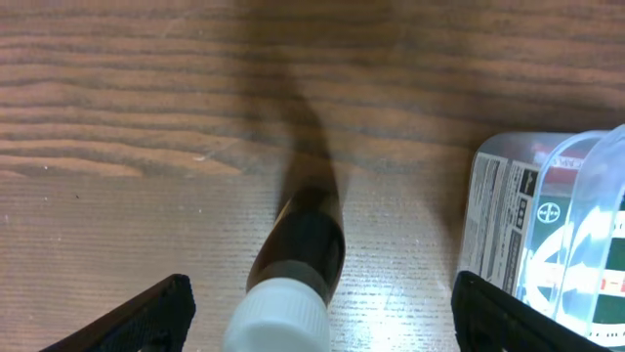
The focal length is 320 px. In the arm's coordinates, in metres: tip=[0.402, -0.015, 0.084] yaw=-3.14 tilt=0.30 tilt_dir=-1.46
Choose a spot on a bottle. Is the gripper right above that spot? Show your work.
Bottle: pixel (308, 240)
Where the gripper would land: (311, 288)
Error right in the image ≈ -0.003 m
Error up in the image ≈ 0.005 m
Image right, in the arm's axes = (cos(yaw), sin(yaw)) = (cos(-3.14), sin(-3.14)) = (-1.000, -0.002)
Image up, in the arm's axes = (-sin(yaw), cos(yaw)) = (0.002, -1.000)
Move = error right · image right + error up · image up = -0.003 · (-1.000, -0.002) + 0.005 · (0.002, -1.000) = (0.003, -0.005) m
Goal = tip + move = (0.402, -0.015) + (0.003, -0.005) = (0.405, -0.020) m
Distance to move = √(0.003² + (-0.005)²) = 0.006 m
Lined up (within 0.02 m)? 0.006 < 0.02, so yes
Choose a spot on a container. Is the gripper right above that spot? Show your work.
Container: pixel (508, 167)
Where the gripper would land: (311, 288)
Error right in the image ≈ 0.084 m
Error up in the image ≈ 0.031 m
Image right, in the arm's axes = (cos(yaw), sin(yaw)) = (cos(-3.14), sin(-3.14)) = (-1.000, -0.002)
Image up, in the arm's axes = (-sin(yaw), cos(yaw)) = (0.002, -1.000)
Move = error right · image right + error up · image up = 0.084 · (-1.000, -0.002) + 0.031 · (0.002, -1.000) = (-0.084, -0.031) m
Goal = tip + move = (0.402, -0.015) + (-0.084, -0.031) = (0.318, -0.046) m
Distance to move = √((-0.084)² + (-0.031)²) = 0.090 m
Lined up (within 0.02 m)? 0.090 ≥ 0.02, so no
